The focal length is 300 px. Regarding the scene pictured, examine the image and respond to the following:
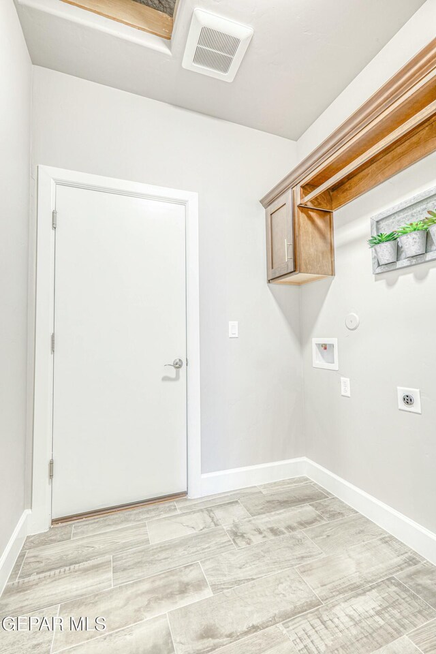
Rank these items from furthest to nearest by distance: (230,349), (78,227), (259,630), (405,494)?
(230,349) → (78,227) → (405,494) → (259,630)

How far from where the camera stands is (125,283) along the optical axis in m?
2.01

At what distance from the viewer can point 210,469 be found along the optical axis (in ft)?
7.06

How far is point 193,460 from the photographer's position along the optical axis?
2.09m

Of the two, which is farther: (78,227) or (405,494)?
(78,227)

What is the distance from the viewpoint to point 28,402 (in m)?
1.77

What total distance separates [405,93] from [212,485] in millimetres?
2474

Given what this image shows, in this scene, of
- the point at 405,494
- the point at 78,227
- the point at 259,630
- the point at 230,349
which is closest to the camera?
the point at 259,630

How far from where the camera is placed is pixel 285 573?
1.40 m

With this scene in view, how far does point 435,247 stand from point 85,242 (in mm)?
1971

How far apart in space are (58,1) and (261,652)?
310 centimetres

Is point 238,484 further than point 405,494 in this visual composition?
Yes

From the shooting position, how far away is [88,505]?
188 cm

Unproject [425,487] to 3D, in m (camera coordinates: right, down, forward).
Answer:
(1.05, 0.81, 1.52)

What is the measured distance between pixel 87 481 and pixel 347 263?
2.20 m

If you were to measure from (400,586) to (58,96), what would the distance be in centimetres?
325

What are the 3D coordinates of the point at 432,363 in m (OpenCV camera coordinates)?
(1.07, 0.18, 1.49)

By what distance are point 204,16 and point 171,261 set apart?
133cm

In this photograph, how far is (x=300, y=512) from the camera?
1.89 meters

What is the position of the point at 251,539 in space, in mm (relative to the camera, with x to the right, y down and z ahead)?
(180, 1163, 1633)

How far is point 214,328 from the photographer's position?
222 cm

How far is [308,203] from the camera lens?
206 cm

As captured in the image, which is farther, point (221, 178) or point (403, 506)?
point (221, 178)
